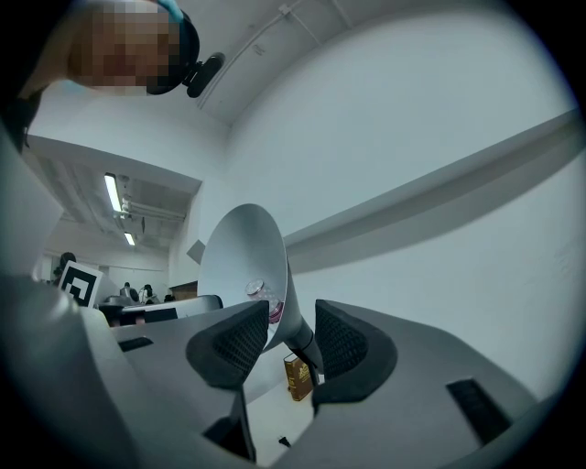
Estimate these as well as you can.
the spot at pixel (402, 145) depth (from camera): 12.4 inches
shallower of the spot at pixel (162, 233) and the spot at pixel (297, 234): The spot at pixel (297, 234)
depth of the spot at pixel (252, 193): 30.3 inches
closest to lens, the spot at pixel (381, 229) or the spot at pixel (169, 190): The spot at pixel (381, 229)
